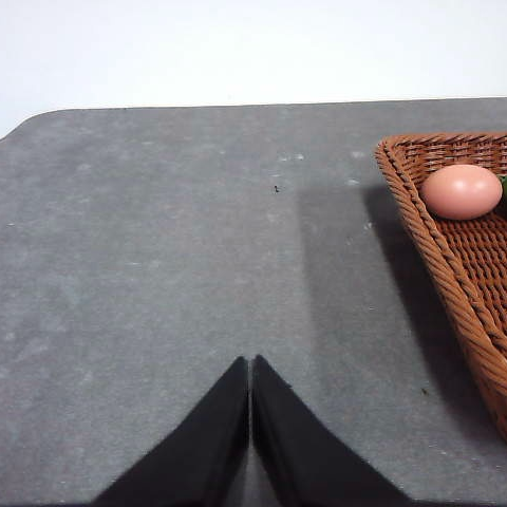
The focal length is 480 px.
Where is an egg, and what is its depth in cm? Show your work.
Position in the image: (462, 190)
Edges: (461, 164), (461, 219)
Span in pixels = 219 - 164 = 55 px
Actual span ≈ 4.3 cm
Distance = focal length × actual span / span in pixels = 480 × 4.3 / 55 = 37.5 cm
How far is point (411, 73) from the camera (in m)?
0.68
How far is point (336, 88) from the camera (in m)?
0.69
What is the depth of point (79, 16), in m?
0.64
